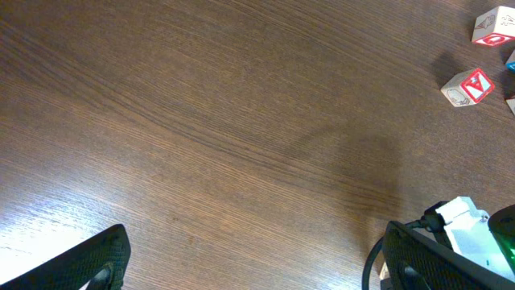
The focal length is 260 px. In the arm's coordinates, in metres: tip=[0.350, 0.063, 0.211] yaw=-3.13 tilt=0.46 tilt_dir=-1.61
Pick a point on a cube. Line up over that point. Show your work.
Cube: at (469, 87)
Going straight down, the gripper lands at: (252, 174)
Gap right in the picture: about 0.242 m
Gap up in the picture: about 0.103 m
Picture right, in the arm's axes = (cos(yaw), sin(yaw)) = (cos(-3.13), sin(-3.13)) = (-1.000, -0.012)
Picture up, in the arm's axes = (-sin(yaw), cos(yaw)) = (0.012, -1.000)
Move = gap right * picture right + gap up * picture up = 0.242 * (-1.000, -0.012) + 0.103 * (0.012, -1.000) = (-0.241, -0.106) m
Goal = tip + move = (0.350, 0.063) + (-0.241, -0.106) = (0.109, -0.043) m
Length of the move = sqrt((-0.241)^2 + (-0.106)^2) = 0.263 m
Lined up before moving (within 0.02 m)? 0.263 >= 0.02, so no
